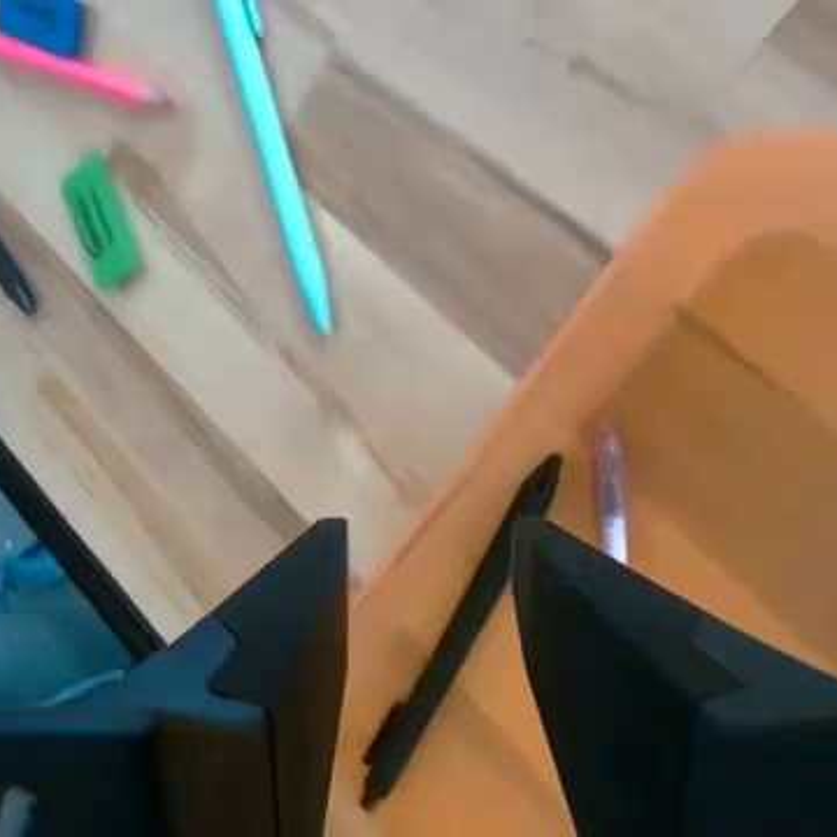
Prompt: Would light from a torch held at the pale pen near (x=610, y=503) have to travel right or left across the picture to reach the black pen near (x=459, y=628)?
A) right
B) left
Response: B) left

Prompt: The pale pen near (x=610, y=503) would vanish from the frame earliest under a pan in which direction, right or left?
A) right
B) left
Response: B) left

